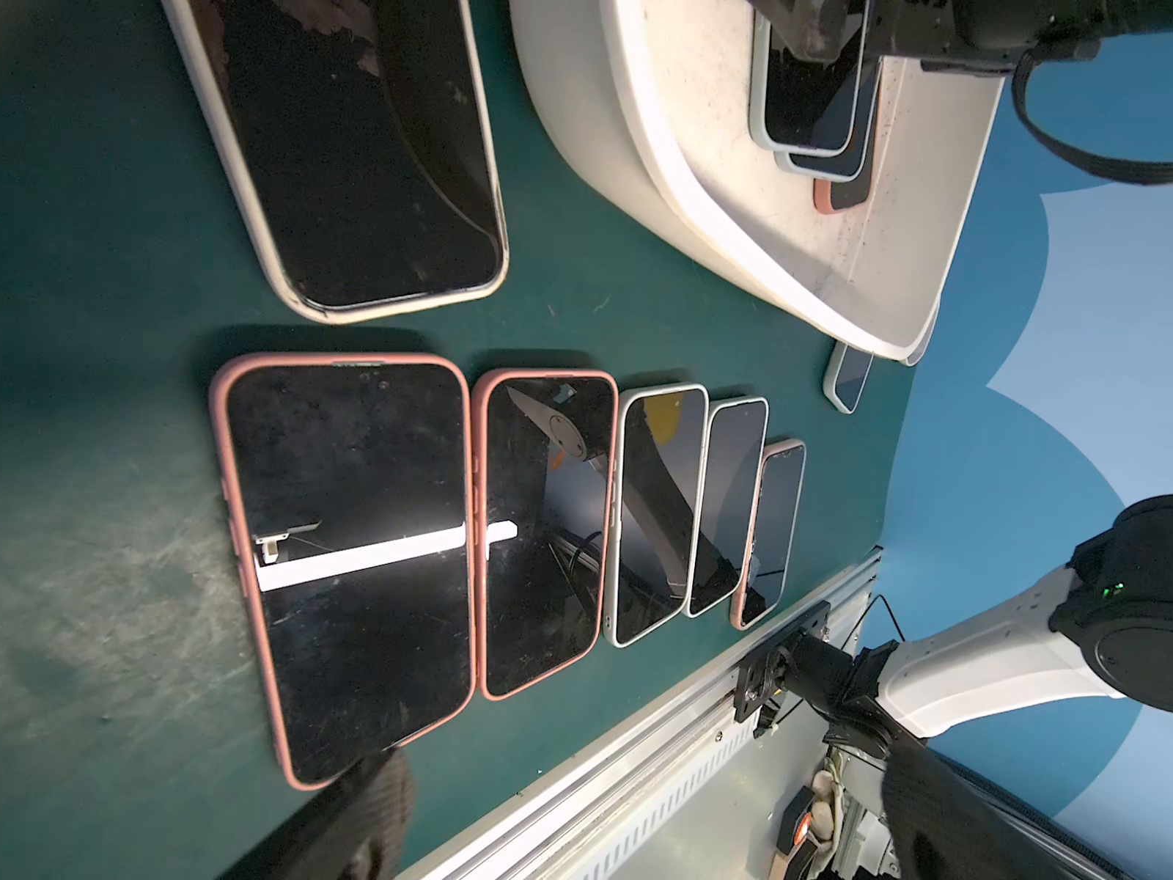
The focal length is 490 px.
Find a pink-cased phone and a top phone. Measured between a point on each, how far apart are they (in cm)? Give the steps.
Pink-cased phone: pixel (251, 361), depth ≈ 13.7 cm
Top phone: pixel (339, 93), depth ≈ 13.6 cm
Offset in the image plane ≈ 7.4 cm
Depth offset = 13.7 − 13.6 = 0.1 cm
Total distance = √(offset in the image plane² + depth offset²) = √(7.4² + 0.1²) = 7.4 cm
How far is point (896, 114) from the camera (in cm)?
36.7
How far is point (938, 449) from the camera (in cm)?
69.6
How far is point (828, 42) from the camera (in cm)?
20.0
